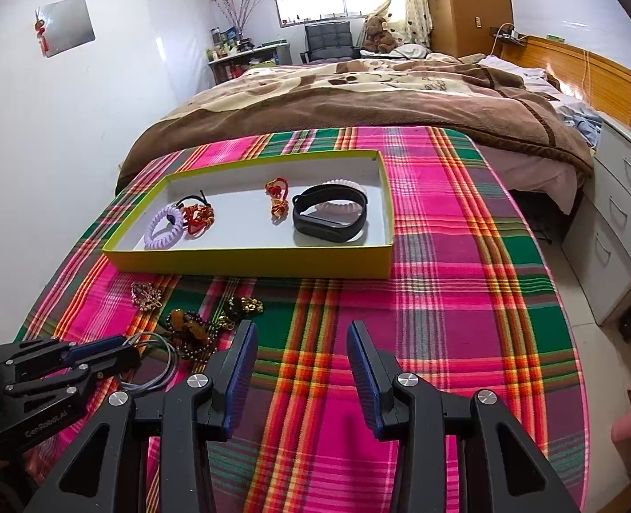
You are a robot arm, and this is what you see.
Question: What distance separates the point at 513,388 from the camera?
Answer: Estimated at 4.7 in.

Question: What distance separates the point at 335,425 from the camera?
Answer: Estimated at 5.1 in.

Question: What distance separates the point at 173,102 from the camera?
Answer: Estimated at 68.4 in.

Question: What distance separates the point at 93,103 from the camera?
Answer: Estimated at 40.3 in.

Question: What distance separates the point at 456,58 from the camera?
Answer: Estimated at 44.1 in.

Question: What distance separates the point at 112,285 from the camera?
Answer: Estimated at 9.2 in.

